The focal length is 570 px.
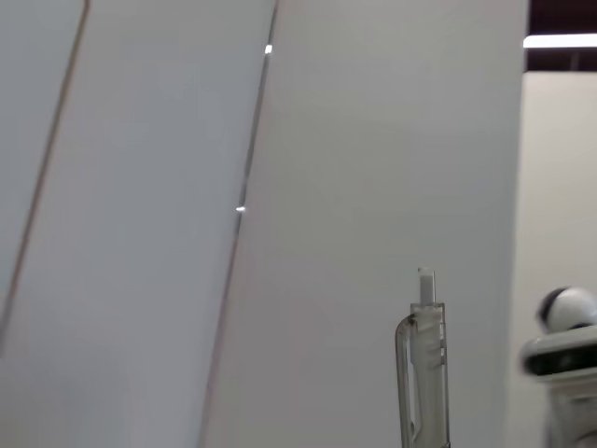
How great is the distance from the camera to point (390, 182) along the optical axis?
2.618ft

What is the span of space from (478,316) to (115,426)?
45.1 cm

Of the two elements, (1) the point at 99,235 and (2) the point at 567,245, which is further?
(2) the point at 567,245

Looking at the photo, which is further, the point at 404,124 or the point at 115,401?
the point at 404,124

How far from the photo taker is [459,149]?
30.95 inches

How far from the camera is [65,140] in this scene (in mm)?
497

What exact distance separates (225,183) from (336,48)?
0.927ft

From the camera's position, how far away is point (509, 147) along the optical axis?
0.771 m

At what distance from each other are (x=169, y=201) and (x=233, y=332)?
0.244 meters

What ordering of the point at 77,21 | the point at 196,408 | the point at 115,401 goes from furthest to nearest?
the point at 196,408 → the point at 115,401 → the point at 77,21

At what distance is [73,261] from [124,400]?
17.7 centimetres

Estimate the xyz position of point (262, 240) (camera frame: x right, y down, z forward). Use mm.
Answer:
(-43, 20, 828)

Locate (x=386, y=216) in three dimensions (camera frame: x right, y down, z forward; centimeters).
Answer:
(13.1, -1.5, 78.7)

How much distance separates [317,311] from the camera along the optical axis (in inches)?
30.73

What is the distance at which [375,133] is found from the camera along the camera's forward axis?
2.692 ft

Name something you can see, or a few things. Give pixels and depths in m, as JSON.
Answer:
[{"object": "bright ceiling light bar", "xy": [560, 40], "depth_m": 2.861}]

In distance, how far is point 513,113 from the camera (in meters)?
0.782

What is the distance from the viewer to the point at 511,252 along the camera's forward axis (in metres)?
0.743
